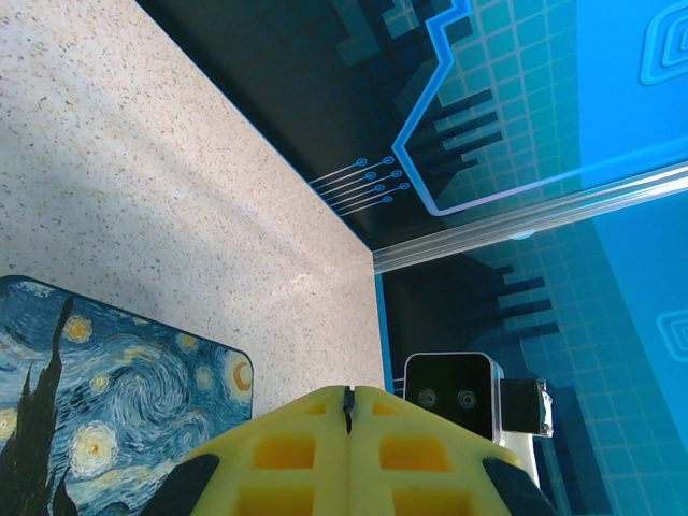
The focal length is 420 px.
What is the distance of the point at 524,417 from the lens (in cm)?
18.0

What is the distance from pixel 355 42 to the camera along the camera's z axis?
48.9 centimetres

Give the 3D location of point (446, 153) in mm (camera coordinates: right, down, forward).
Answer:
(162, -164, 659)

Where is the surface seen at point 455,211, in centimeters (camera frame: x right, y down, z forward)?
(21.1, -8.8, 79.4)

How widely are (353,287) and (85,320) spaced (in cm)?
54.2

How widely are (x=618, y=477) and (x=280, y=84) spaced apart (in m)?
0.71

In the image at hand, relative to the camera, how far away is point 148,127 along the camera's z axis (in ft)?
1.25

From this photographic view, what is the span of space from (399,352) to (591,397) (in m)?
0.33

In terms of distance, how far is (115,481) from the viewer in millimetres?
193

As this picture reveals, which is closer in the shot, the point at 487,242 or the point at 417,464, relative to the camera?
the point at 417,464

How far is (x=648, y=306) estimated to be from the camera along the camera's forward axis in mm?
657

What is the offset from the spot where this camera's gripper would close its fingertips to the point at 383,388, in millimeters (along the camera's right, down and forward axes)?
(67, 192, 628)

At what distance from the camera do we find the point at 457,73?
536 millimetres

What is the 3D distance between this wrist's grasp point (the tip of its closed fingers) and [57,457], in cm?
15.4

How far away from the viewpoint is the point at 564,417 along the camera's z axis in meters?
0.65

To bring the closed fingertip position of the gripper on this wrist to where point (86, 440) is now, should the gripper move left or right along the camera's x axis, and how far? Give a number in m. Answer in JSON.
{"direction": "left", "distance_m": 0.117}

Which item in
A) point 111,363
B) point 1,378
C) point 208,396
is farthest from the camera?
point 208,396

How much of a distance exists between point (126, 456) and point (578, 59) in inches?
24.55

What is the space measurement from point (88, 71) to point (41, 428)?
28.6 centimetres

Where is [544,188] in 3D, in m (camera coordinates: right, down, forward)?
(0.361, -0.124, 0.749)

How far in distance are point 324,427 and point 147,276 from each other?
305 millimetres

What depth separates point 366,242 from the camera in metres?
0.87

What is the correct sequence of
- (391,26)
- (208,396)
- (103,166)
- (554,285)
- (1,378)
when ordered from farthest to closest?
(554,285) → (391,26) → (103,166) → (208,396) → (1,378)

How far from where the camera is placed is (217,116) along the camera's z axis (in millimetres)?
485

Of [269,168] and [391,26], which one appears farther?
[269,168]

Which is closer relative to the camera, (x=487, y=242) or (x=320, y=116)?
(x=320, y=116)

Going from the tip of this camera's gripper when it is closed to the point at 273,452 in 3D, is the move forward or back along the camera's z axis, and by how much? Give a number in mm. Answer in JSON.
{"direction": "back", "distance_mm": 22}
